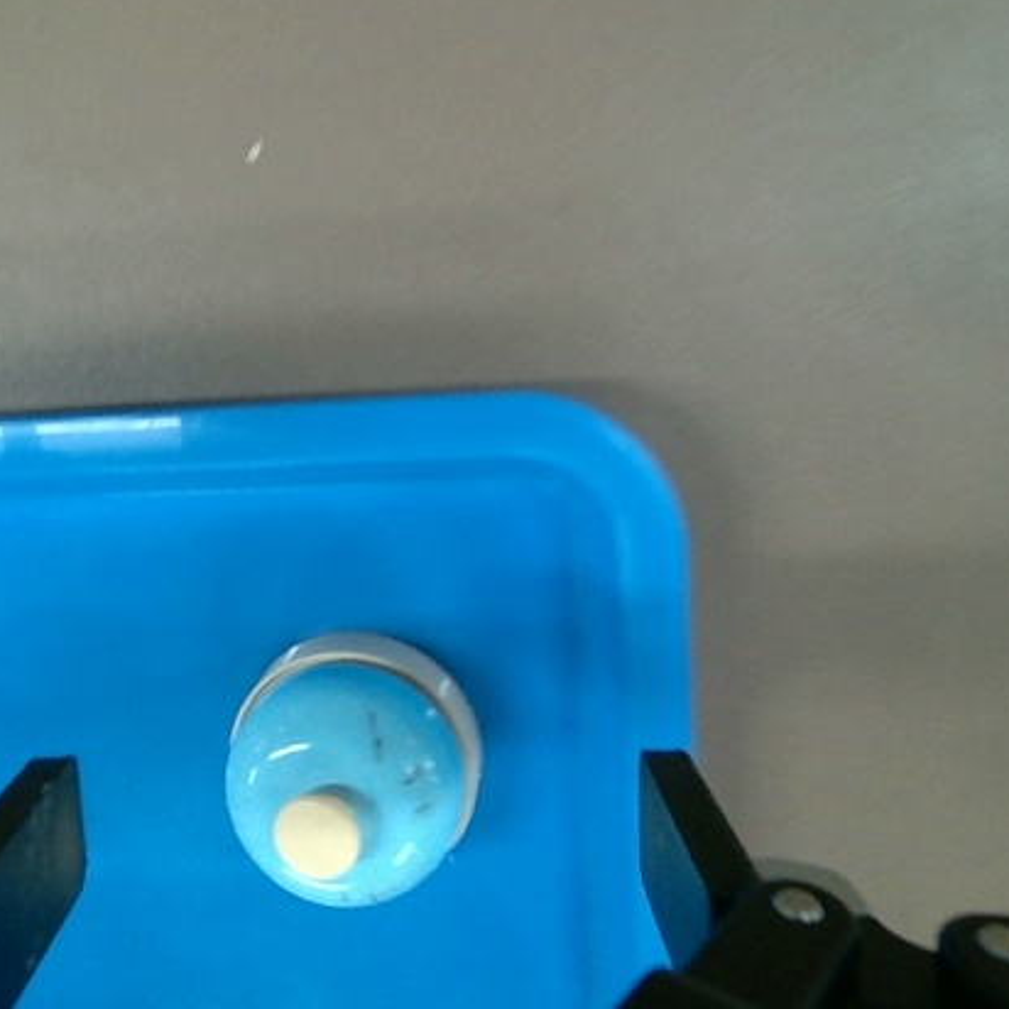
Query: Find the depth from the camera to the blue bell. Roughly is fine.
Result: 0.21 meters
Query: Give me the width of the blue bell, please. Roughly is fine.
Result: 0.06 meters
